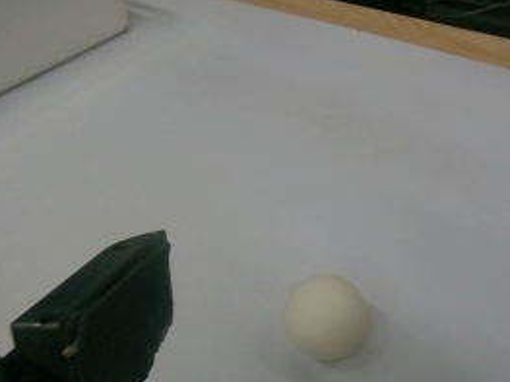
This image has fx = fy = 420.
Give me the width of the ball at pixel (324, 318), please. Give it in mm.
~41 mm
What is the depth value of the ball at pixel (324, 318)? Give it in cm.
~18.6 cm
